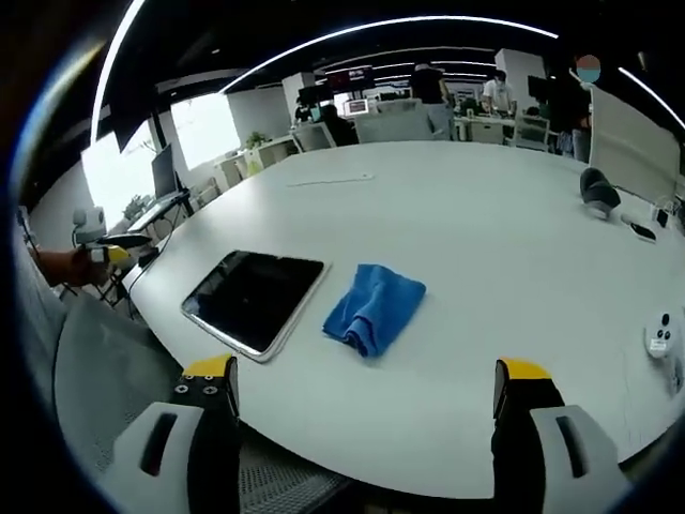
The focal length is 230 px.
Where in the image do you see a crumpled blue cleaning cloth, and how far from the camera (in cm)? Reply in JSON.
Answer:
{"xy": [373, 307], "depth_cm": 20.8}

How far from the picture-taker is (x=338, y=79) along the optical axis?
8.586 ft

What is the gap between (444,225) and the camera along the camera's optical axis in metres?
0.344

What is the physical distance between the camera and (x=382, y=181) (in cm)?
55.5

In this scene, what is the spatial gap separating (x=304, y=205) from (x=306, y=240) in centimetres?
17.7

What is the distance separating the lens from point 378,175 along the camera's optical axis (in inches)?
23.94

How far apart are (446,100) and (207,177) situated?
4339mm

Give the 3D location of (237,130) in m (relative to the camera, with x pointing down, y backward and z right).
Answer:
(-2.800, -3.767, -2.510)

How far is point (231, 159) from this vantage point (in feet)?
12.229

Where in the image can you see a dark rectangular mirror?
(255, 301)

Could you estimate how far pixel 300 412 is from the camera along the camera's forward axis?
0.159 m

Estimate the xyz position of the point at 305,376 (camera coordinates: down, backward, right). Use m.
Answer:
(0.108, -0.188, -0.045)

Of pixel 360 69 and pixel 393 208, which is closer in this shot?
pixel 393 208

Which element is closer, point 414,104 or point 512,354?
point 512,354

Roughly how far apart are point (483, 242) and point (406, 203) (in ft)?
0.595

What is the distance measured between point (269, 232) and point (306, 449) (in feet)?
1.296

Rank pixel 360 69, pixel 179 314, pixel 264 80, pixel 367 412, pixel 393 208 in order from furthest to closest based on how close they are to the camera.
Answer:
pixel 264 80, pixel 360 69, pixel 393 208, pixel 179 314, pixel 367 412

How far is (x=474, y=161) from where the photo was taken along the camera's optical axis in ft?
2.024

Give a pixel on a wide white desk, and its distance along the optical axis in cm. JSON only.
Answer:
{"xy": [450, 245], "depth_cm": 30.0}

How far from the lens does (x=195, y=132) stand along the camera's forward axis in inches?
119.67
